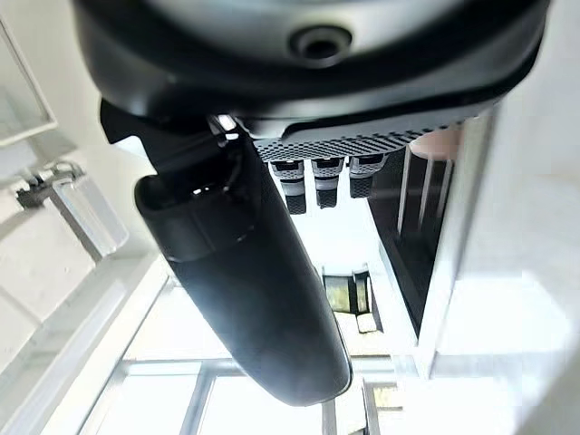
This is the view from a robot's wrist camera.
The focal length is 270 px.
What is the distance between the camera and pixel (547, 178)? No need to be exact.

12 centimetres.

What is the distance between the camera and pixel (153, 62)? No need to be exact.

5 centimetres.

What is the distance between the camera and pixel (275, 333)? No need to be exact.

8 centimetres.

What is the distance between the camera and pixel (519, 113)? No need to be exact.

13 centimetres.

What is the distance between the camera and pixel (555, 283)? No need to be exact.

12 centimetres.

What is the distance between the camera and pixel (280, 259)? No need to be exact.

7 centimetres.

